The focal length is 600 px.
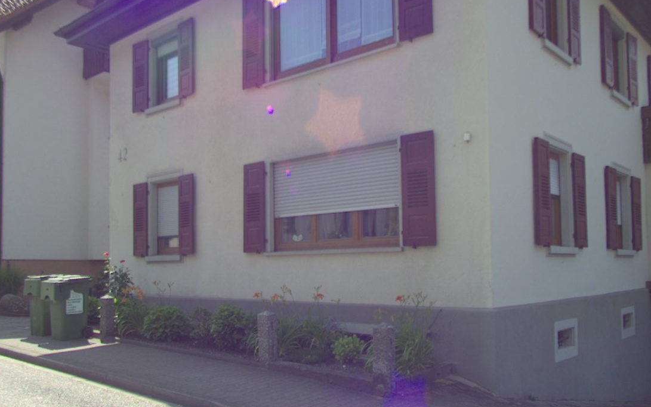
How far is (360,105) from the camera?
8.79 m

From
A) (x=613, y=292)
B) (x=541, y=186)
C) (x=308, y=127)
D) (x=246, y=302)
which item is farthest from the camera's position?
(x=613, y=292)

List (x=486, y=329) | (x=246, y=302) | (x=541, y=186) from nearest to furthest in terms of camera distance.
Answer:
(x=486, y=329) < (x=541, y=186) < (x=246, y=302)

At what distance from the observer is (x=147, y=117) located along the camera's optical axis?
12360mm

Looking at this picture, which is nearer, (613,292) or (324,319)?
(324,319)

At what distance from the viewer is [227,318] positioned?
28.0 feet

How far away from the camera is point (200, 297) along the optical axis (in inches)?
427

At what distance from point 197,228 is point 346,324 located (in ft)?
13.0

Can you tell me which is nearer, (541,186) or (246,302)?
(541,186)

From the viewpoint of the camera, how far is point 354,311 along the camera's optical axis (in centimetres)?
853

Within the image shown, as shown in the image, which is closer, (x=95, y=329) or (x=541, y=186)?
(x=541, y=186)

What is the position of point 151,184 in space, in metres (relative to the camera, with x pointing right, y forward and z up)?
(-3.60, 12.22, 0.38)

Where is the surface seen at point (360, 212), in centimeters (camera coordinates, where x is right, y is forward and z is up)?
(50, 885, -13)

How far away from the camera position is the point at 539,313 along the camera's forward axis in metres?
8.13

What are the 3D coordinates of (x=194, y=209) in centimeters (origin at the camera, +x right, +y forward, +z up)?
(-246, 1111, -12)

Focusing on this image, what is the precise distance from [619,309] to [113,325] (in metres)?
9.12

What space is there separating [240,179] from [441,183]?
3.90 m

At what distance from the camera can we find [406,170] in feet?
26.7

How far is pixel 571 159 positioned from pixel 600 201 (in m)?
1.52

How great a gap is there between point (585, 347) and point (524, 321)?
2.50 meters

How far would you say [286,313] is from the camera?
9333mm

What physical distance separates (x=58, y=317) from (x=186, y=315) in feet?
7.00

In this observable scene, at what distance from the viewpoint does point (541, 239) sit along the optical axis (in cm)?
840
